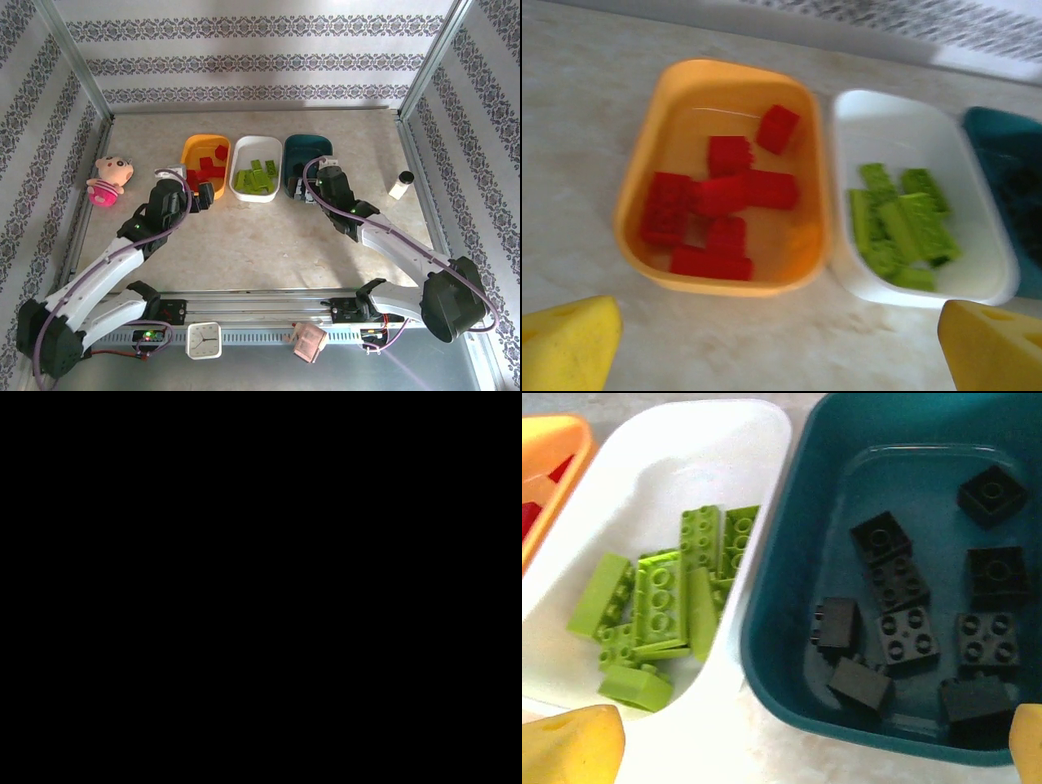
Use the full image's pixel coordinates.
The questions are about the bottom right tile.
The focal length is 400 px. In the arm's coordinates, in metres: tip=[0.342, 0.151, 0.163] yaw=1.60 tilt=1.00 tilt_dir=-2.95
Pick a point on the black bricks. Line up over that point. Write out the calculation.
Black bricks: pixel (905, 633)
Going straight down, the gripper lands at: (883, 771)
Error right in the image ≈ 0.022 m
Error up in the image ≈ 0.071 m
Image right, in the arm's axes = (cos(yaw), sin(yaw)) = (cos(1.60), sin(1.60)) = (-0.029, 1.000)
Image up, in the arm's axes = (-sin(yaw), cos(yaw)) = (-1.000, -0.029)
Move = error right × image right + error up × image up = 0.022 × (-0.029, 1.000) + 0.071 × (-1.000, -0.029) = (-0.072, 0.020) m
New position = tip + move = (0.342, 0.151) + (-0.072, 0.020) = (0.270, 0.171) m
Length of the move = √((-0.072)² + 0.020²) = 0.075 m
Lined up before the move (within 0.02 m)? 0.075 ≥ 0.02, so no
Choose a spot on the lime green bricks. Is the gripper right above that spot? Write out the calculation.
Lime green bricks: pixel (665, 597)
Going straight down, the gripper lands at: (883, 771)
Error right in the image ≈ -0.128 m
Error up in the image ≈ 0.104 m
Image right, in the arm's axes = (cos(yaw), sin(yaw)) = (cos(1.60), sin(1.60)) = (-0.029, 1.000)
Image up, in the arm's axes = (-sin(yaw), cos(yaw)) = (-1.000, -0.029)
Move = error right × image right + error up × image up = -0.128 × (-0.029, 1.000) + 0.104 × (-1.000, -0.029) = (-0.100, -0.131) m
New position = tip + move = (0.342, 0.151) + (-0.100, -0.131) = (0.242, 0.020) m
Length of the move = √((-0.100)² + (-0.131)²) = 0.165 m
Lined up (within 0.02 m)? 0.165 ≥ 0.02, so no
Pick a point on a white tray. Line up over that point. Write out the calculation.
White tray: pixel (766, 431)
Going straight down, the gripper lands at: (883, 771)
Error right in the image ≈ -0.064 m
Error up in the image ≈ 0.239 m
Image right, in the arm's axes = (cos(yaw), sin(yaw)) = (cos(1.60), sin(1.60)) = (-0.029, 1.000)
Image up, in the arm's axes = (-sin(yaw), cos(yaw)) = (-1.000, -0.029)
Move = error right × image right + error up × image up = -0.064 × (-0.029, 1.000) + 0.239 × (-1.000, -0.029) = (-0.237, -0.071) m
New position = tip + move = (0.342, 0.151) + (-0.237, -0.071) = (0.105, 0.080) m
Length of the move = √((-0.237)² + (-0.071)²) = 0.247 m
Lined up before the move (within 0.02 m)? 0.247 ≥ 0.02, so no
